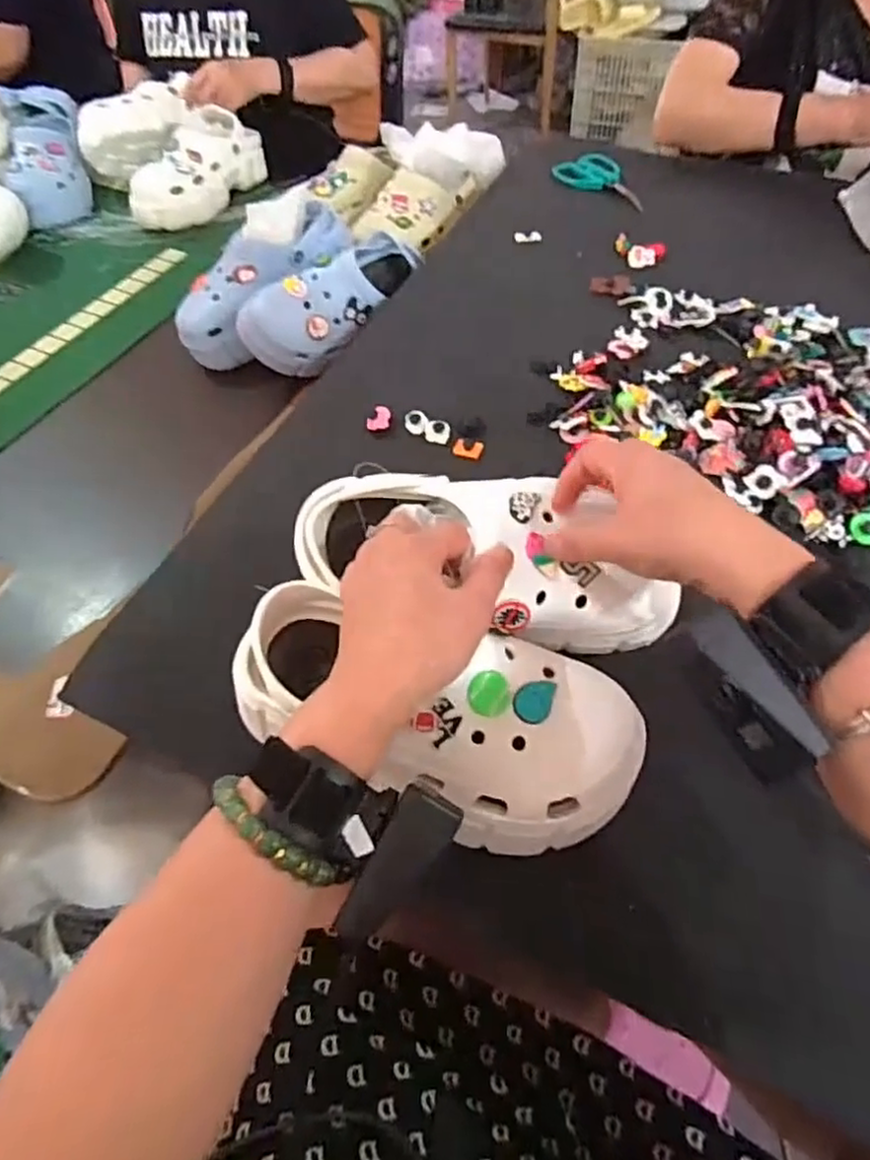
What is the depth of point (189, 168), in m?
1.052
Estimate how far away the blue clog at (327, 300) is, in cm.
81.0
